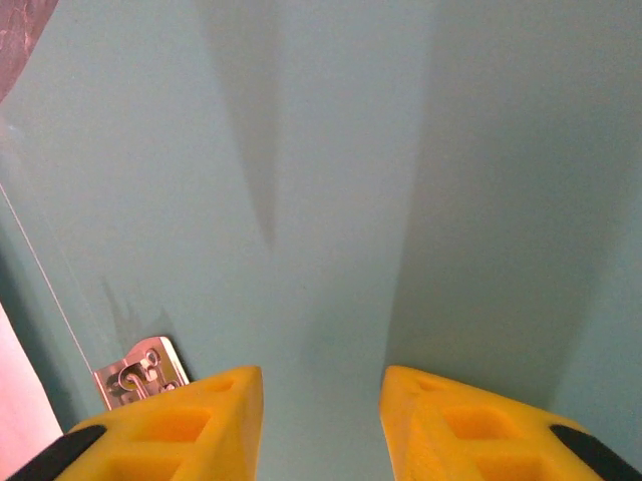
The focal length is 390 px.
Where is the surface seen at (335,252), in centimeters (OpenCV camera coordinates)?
(0.2, 0.3, 9.2)

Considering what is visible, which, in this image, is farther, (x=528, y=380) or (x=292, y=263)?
(x=292, y=263)

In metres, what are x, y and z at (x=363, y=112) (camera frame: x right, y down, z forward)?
(0.008, -0.026, 0.083)

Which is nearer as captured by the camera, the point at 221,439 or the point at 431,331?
the point at 221,439

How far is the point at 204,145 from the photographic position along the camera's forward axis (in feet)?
0.343

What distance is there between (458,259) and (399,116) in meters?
0.031

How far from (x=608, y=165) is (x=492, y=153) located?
0.061ft

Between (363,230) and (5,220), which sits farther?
(5,220)

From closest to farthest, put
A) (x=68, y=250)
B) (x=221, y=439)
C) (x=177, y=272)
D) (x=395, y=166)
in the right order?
(x=221, y=439)
(x=395, y=166)
(x=177, y=272)
(x=68, y=250)

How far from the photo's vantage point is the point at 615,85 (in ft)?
0.207

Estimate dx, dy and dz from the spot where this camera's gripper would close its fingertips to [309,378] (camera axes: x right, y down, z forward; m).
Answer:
(-0.004, 0.001, 0.008)

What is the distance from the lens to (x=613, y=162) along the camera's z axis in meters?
0.065

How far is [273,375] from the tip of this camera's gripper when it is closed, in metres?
0.020

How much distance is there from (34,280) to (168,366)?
0.080 m

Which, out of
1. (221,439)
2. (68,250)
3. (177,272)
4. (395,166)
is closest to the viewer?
(221,439)

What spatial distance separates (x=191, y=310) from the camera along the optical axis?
11.7 centimetres

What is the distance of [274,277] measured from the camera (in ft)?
0.331

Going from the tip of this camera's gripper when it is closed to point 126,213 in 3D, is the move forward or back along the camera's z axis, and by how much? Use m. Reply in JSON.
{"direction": "forward", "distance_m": 0.031}

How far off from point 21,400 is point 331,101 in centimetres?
20.1

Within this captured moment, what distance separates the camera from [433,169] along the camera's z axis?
0.257 feet

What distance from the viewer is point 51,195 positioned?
0.142 metres

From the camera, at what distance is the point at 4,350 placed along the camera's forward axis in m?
0.178

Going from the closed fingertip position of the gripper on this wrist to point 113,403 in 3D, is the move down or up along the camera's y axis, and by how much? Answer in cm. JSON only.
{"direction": "down", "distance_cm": 2.5}

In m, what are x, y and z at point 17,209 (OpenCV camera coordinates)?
(-0.123, -0.011, 0.155)

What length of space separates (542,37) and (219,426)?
0.085 meters

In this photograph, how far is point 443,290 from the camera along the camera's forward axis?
0.081 m

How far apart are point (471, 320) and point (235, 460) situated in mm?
52
